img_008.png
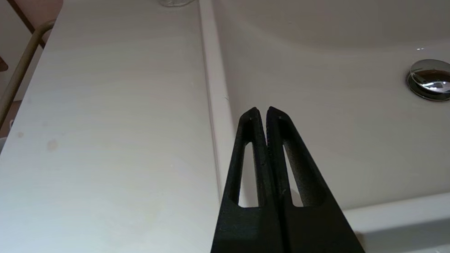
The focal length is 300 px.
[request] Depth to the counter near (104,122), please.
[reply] 32.5 centimeters
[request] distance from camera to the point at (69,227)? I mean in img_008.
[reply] 25.7 centimeters
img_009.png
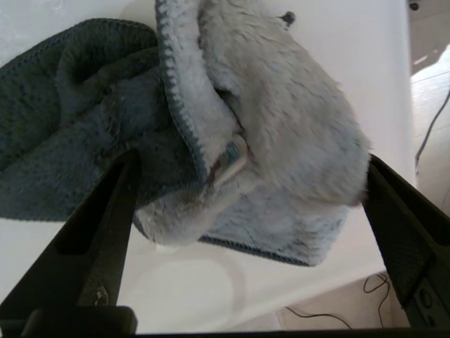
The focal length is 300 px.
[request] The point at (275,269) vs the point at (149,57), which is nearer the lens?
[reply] The point at (149,57)
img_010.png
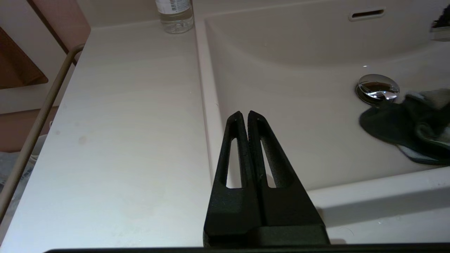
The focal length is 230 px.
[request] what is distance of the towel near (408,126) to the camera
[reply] 34.0 centimeters
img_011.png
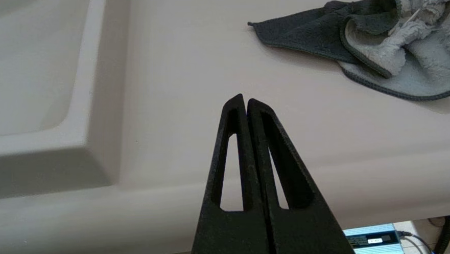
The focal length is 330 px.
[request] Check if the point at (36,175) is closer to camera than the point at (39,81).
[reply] Yes
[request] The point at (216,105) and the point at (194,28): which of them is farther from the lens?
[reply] The point at (194,28)
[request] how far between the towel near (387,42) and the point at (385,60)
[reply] 1.8 centimeters
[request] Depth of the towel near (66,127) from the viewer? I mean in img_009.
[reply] 13.2 centimeters
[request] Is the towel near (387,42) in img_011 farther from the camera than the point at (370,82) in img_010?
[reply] No
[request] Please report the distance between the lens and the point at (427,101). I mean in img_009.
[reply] 102.1 centimeters
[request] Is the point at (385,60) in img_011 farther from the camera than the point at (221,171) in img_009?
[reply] Yes
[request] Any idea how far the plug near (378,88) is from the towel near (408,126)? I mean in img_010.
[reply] 9.7 centimeters
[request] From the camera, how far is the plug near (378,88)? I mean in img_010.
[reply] 40.6 centimeters
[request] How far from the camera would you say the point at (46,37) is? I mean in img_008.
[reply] 52.0 centimeters
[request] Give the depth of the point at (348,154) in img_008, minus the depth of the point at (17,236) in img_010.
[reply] 10.3 centimeters
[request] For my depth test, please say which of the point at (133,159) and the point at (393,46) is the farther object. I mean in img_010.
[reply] The point at (393,46)
